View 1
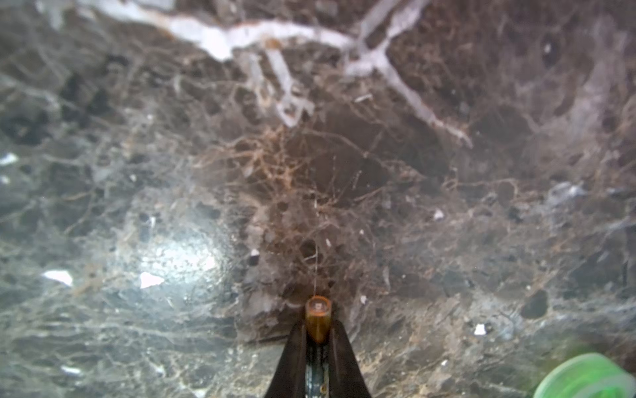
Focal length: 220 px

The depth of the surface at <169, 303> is 8.5 centimeters.
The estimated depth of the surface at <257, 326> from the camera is 9.3 centimeters.
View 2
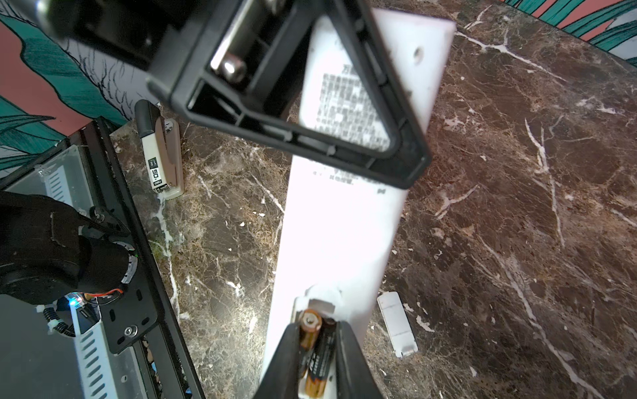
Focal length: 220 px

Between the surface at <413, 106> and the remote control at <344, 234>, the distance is 5.1 centimeters.
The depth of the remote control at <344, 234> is 9.3 centimeters.
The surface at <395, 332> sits 25.1 centimeters from the camera.
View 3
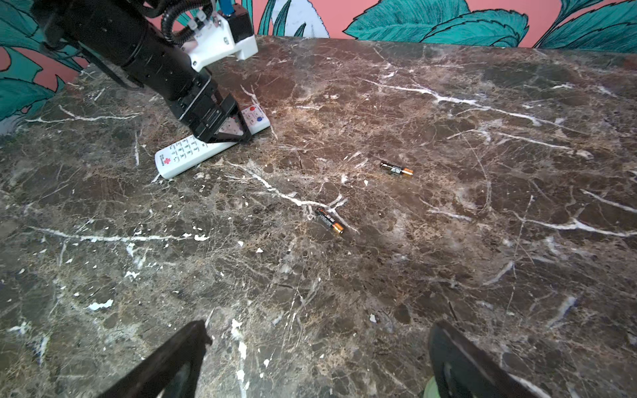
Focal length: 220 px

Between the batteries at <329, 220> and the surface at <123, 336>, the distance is 26.6 centimeters.
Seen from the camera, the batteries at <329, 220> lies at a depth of 27.7 centimeters.
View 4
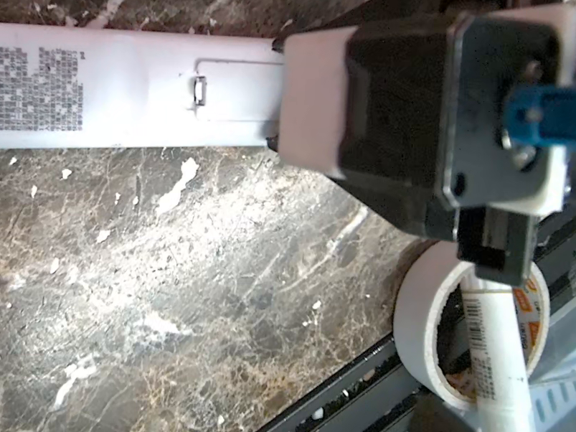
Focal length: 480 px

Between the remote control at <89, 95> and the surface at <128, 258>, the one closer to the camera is the remote control at <89, 95>.
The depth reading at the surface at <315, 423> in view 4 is 31.2 centimeters.
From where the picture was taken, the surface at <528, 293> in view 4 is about 34.6 centimeters away.
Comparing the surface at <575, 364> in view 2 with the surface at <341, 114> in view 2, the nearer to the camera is the surface at <341, 114> in view 2.
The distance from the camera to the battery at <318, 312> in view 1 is 8.8 centimeters.
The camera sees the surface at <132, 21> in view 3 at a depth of 21.6 centimeters.
